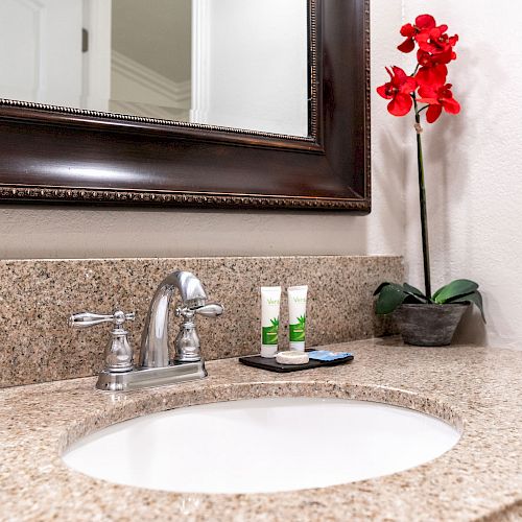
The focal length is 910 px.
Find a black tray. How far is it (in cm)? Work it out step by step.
Position in the image: (289, 366)
Opposite edges: (239, 361), (353, 359)
Apparent size = sqrt((353 - 239)^2 + (361 - 359)^2) = 114 px
True size ≈ 16.2 cm
Depth = focal length * true size / apparent size = 910 * 16.2 / 114 = 129.3 cm
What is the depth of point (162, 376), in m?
1.20
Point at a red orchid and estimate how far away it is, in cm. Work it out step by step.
Position in the image: (423, 94)
Opposite edges: (425, 15), (427, 299)
Apparent size = sqrt((427 - 425)^2 + (299 - 15)^2) = 284 px
True size ≈ 46.3 cm
Depth = focal length * true size / apparent size = 910 * 46.3 / 284 = 148.4 cm
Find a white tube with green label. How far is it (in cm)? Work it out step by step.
Position in the image: (269, 321)
Opposite edges: (268, 358), (270, 286)
Apparent size = sqrt((270 - 268)^2 + (358 - 286)^2) = 72 px
True size ≈ 10.6 cm
Depth = focal length * true size / apparent size = 910 * 10.6 / 72 = 134.0 cm
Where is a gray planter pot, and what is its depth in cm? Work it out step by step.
Position in the image: (429, 323)
Opposite edges: (399, 326), (461, 317)
Apparent size = sqrt((461 - 399)^2 + (326 - 317)^2) = 63 px
True size ≈ 10.2 cm
Depth = focal length * true size / apparent size = 910 * 10.2 / 63 = 147.3 cm
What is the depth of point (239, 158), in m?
1.40
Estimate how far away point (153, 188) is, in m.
1.31
